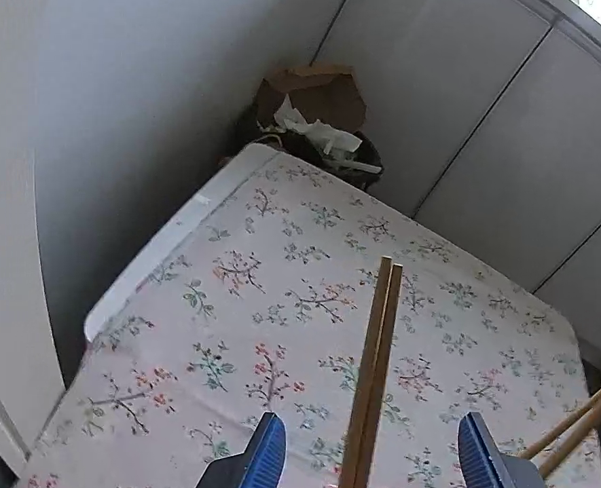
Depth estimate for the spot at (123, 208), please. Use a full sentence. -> The estimated depth of the spot at (123, 208) from the camera is 50.5 cm.
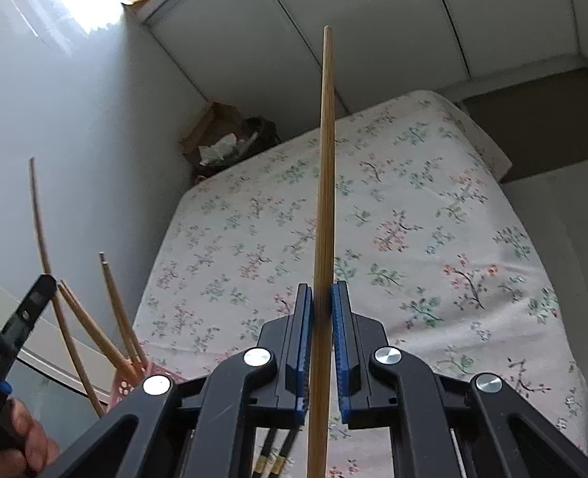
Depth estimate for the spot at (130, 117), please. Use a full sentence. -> The estimated depth of the spot at (130, 117) from the camera is 73.5 cm.
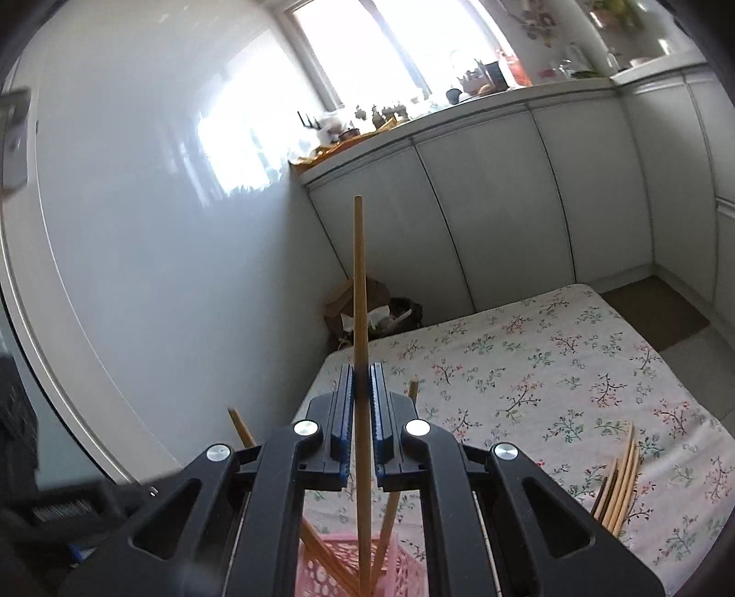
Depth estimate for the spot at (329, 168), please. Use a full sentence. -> The estimated depth of the spot at (329, 168) from the camera is 85.4 cm.
